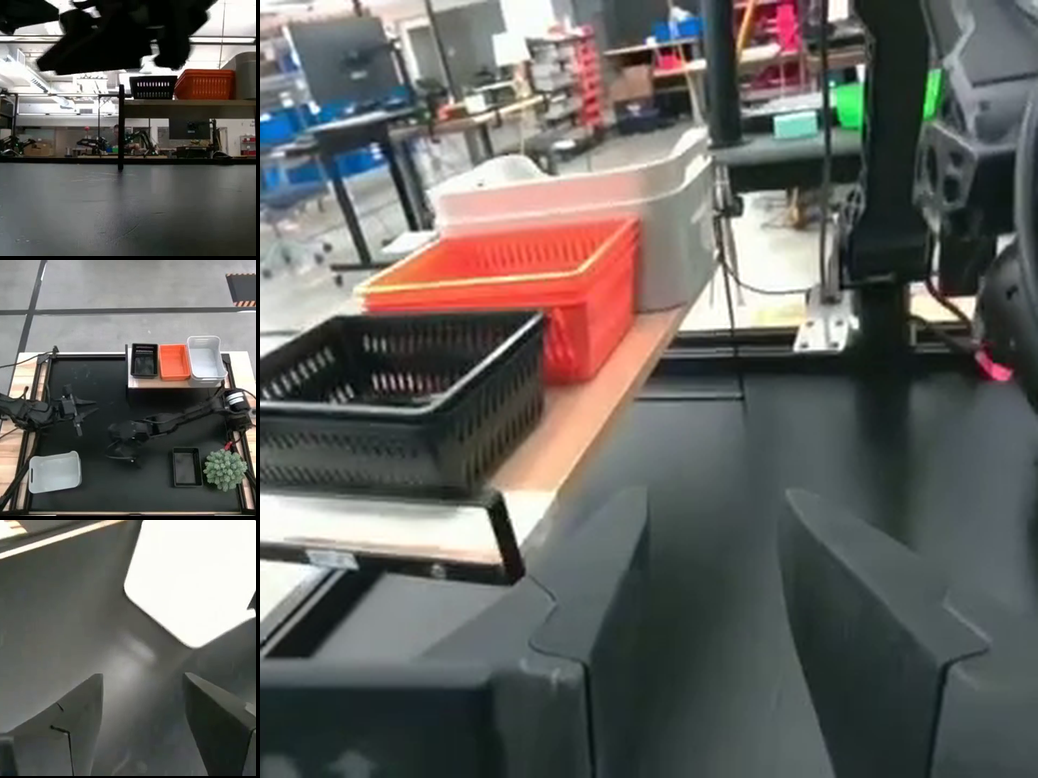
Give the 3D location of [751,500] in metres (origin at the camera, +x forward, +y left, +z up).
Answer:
(0.531, -0.078, -0.084)

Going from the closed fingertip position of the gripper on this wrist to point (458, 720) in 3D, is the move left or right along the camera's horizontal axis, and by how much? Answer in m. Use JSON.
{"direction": "left", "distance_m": 0.020}

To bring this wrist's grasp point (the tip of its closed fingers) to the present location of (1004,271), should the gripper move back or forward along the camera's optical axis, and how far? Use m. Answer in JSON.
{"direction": "forward", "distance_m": 0.132}

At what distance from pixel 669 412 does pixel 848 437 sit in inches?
6.83

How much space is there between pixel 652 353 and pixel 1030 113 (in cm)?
26.6

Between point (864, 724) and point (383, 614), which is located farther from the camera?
point (383, 614)

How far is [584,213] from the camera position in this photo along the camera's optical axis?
0.473 m

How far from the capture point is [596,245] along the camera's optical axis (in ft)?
1.571

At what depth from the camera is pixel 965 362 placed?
0.646m

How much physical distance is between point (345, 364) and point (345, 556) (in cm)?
15.2

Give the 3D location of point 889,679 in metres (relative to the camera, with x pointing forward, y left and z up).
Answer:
(0.067, -0.023, -0.028)

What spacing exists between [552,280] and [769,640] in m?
0.244

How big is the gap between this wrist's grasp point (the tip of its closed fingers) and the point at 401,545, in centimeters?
23.6

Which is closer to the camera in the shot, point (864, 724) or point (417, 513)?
point (864, 724)

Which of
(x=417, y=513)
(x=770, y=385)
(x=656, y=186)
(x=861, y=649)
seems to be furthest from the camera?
(x=770, y=385)

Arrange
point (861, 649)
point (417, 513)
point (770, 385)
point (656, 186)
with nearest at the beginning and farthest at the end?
1. point (861, 649)
2. point (417, 513)
3. point (656, 186)
4. point (770, 385)

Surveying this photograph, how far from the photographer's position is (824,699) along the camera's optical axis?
0.085 meters

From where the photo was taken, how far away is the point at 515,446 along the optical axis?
36.3 centimetres

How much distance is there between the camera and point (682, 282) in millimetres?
502

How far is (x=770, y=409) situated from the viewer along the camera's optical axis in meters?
0.642

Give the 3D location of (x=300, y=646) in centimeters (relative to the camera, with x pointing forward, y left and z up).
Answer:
(47.3, 23.8, -17.6)

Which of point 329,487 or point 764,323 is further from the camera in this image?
point 764,323

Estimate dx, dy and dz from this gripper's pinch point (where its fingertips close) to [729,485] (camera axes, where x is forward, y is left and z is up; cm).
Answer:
(44.4, -5.3, -5.6)

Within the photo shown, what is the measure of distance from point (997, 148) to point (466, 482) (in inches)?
9.98

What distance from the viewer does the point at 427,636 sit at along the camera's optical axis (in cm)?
46.6

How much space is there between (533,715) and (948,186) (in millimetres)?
257

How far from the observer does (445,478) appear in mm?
316
